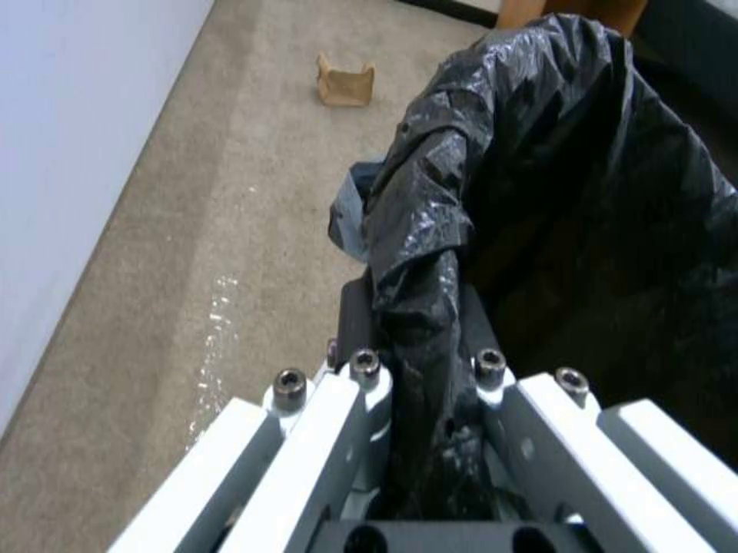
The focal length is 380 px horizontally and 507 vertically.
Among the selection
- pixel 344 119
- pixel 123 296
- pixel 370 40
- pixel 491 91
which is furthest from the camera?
pixel 370 40

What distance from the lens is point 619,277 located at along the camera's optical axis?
19.1 cm

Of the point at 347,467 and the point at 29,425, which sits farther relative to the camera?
the point at 29,425

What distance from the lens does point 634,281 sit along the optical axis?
0.19 m

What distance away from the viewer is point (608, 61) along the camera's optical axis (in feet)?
0.49

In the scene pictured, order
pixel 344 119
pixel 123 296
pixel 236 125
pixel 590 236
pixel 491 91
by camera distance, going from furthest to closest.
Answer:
pixel 344 119
pixel 236 125
pixel 123 296
pixel 590 236
pixel 491 91

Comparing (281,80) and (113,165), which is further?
(281,80)

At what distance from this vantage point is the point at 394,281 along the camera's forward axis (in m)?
0.10

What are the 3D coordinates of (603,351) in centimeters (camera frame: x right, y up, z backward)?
(12.4, -3.0, -19.9)

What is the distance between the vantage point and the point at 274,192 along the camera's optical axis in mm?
765

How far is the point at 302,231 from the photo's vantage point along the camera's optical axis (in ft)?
2.37

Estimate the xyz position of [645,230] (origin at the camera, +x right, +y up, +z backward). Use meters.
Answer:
(0.134, 0.017, -0.182)

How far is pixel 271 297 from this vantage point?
62.1 centimetres

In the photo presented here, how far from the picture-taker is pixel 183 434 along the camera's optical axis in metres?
0.47

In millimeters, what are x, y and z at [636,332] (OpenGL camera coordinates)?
(138, -22, -192)

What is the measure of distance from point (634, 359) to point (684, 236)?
5.0 centimetres

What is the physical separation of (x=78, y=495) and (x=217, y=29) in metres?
1.00

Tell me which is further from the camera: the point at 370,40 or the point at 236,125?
the point at 370,40

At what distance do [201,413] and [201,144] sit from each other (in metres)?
0.48

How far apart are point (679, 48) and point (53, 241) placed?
178.3cm

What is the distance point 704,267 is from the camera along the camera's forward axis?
6.85 inches

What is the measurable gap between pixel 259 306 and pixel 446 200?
21.11 inches

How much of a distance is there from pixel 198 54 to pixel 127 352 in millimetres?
715
